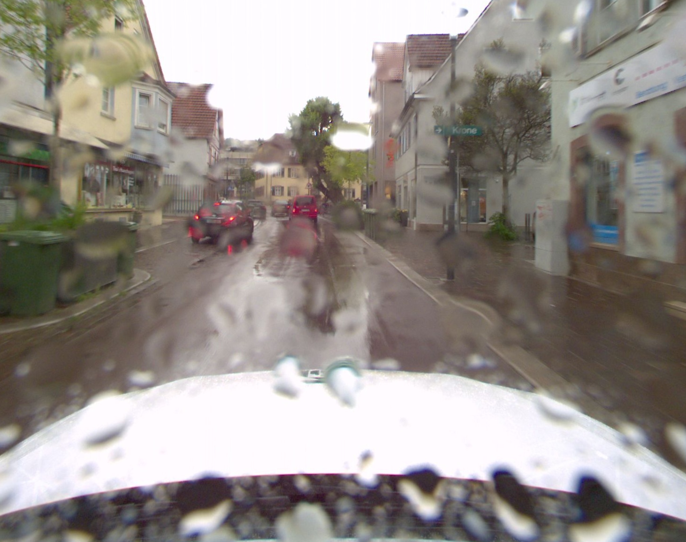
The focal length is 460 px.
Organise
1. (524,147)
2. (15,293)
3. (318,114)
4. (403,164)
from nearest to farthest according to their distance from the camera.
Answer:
(15,293), (524,147), (403,164), (318,114)

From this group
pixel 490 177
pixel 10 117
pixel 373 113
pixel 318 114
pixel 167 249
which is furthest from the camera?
pixel 373 113

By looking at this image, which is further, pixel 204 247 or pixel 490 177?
pixel 490 177

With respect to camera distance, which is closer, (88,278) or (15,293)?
(15,293)

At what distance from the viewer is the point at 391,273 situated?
9.48m

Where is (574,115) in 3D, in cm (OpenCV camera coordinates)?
(442, -298, 871)

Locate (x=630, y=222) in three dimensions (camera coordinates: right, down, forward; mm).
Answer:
(4394, -783, 7285)

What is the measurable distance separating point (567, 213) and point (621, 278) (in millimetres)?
2031

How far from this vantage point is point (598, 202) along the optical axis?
362 inches

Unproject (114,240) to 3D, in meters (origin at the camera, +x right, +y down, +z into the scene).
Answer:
(-3.97, -0.53, 7.62)

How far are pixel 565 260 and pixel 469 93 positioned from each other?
383 inches

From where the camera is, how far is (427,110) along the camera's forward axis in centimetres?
2069

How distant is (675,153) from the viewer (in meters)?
6.17

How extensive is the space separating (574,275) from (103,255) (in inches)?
337

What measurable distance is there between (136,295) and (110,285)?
0.76 metres

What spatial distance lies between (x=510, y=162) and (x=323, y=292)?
514 inches

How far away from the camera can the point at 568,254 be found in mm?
9348

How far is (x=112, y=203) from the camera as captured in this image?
1673 cm

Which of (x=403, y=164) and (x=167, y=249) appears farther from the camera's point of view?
(x=403, y=164)

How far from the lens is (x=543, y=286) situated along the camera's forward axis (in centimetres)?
809

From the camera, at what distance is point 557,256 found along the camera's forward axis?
9.31 meters

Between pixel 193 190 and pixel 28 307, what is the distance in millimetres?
28164

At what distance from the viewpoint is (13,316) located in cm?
553
